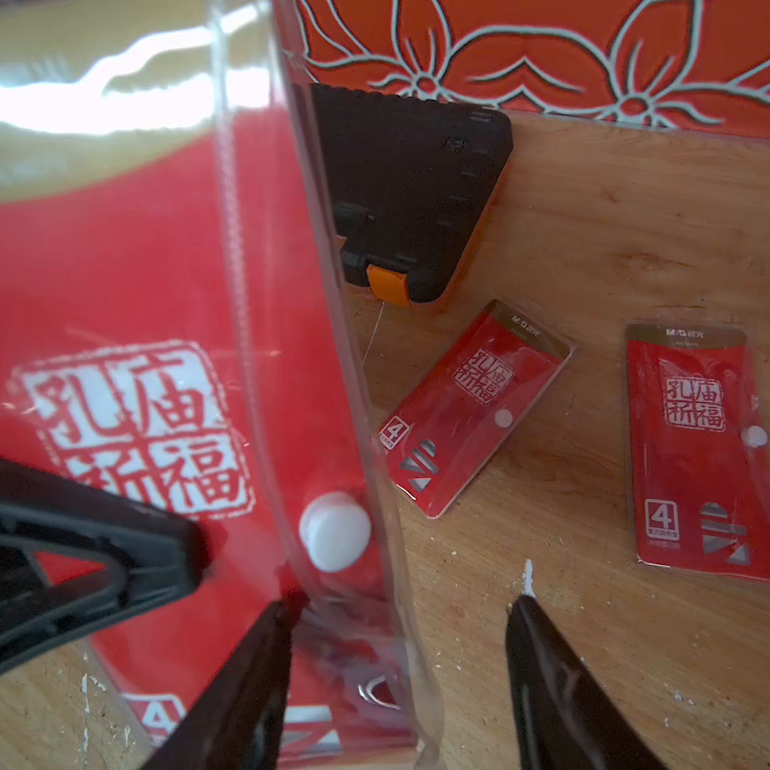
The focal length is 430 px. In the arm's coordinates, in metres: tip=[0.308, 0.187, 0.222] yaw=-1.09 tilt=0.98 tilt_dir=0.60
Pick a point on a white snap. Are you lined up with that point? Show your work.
White snap: at (335, 532)
Where the gripper would land if it went straight down: (461, 629)
Error right in the image ≈ -0.010 m
Error up in the image ≈ 0.014 m
Image right, in the arm's axes = (cos(yaw), sin(yaw)) = (cos(-1.09), sin(-1.09)) = (0.462, -0.887)
Image up, in the arm's axes = (-sin(yaw), cos(yaw)) = (0.887, 0.462)
Move = error right × image right + error up × image up = -0.010 × (0.462, -0.887) + 0.014 × (0.887, 0.462) = (0.008, 0.015) m
New position = tip + move = (0.308, 0.187) + (0.008, 0.015) = (0.316, 0.202) m
Length of the move = √(0.008² + 0.015²) = 0.017 m
Lined up (within 0.02 m)? 0.017 < 0.02, so yes
